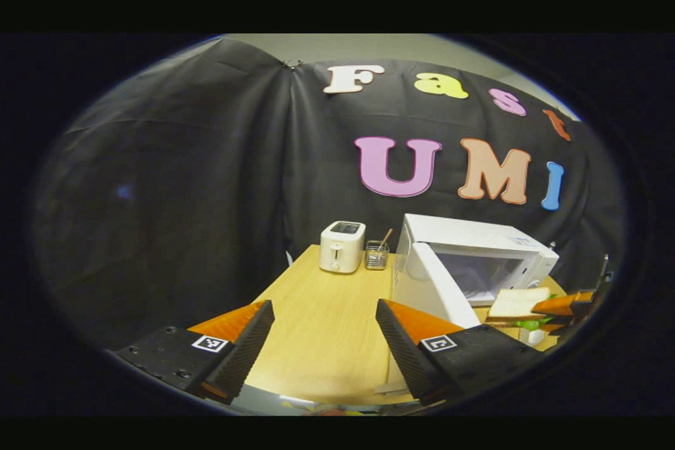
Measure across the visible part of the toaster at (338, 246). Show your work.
Real size ~ 12.7 cm
Edges: (320, 244), (362, 249)
Size in pixels = sqrt((362 - 320)**2 + (249 - 244)**2) = 42 px
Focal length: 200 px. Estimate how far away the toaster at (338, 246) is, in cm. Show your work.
Distance = focal length * real size / size in pixels = 200 * 12.7 / 42 = 60.5 cm
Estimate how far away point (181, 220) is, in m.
0.43
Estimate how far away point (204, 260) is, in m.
0.51
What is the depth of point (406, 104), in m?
0.59
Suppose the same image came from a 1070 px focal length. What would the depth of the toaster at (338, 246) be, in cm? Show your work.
Distance = focal length * real size / size in pixels = 1070 * 12.7 / 42 = 323.5 cm
